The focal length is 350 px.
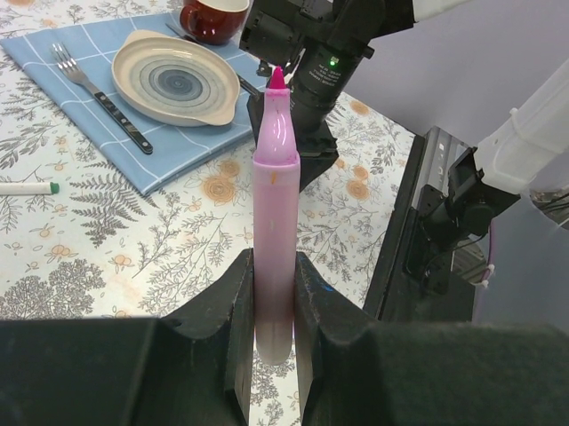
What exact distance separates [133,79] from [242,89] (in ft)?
0.562

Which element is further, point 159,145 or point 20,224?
point 159,145

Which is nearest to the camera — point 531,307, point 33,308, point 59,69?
point 33,308

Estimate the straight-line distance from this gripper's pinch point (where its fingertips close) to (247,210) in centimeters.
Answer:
31.0

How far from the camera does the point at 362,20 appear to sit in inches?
12.11

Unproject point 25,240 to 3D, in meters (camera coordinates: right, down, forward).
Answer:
(-0.254, 0.025, 0.346)

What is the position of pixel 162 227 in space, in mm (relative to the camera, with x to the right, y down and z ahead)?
(-134, 13, 404)

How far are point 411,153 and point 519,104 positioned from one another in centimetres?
21.4

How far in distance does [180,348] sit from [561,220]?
0.862m

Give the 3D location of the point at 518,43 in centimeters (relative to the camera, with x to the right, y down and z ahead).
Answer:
(39.8, -28.6, 56.9)

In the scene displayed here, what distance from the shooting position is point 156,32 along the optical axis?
1.807 feet

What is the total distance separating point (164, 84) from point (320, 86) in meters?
0.269

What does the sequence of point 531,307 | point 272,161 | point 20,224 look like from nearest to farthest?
point 272,161
point 20,224
point 531,307

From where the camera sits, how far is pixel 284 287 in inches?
4.59

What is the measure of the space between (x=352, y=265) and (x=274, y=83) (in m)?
0.392

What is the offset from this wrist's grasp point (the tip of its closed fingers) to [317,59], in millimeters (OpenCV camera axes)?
(42, -174, 198)

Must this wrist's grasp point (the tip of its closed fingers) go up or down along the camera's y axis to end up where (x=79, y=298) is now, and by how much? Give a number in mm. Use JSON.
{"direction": "down", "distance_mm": 62}

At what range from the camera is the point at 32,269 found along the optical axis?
0.334 meters

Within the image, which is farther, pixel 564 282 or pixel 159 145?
pixel 564 282

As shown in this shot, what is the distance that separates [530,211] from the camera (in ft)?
2.215

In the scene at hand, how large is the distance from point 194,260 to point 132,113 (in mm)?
233

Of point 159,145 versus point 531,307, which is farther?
point 531,307

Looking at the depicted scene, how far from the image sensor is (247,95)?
58.0 cm

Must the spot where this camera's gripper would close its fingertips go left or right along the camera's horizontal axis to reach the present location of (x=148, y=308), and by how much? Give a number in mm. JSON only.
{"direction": "left", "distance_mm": 128}

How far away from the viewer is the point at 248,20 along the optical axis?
1.089 feet

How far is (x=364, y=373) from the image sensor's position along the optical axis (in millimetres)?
35

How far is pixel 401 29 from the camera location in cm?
30.8
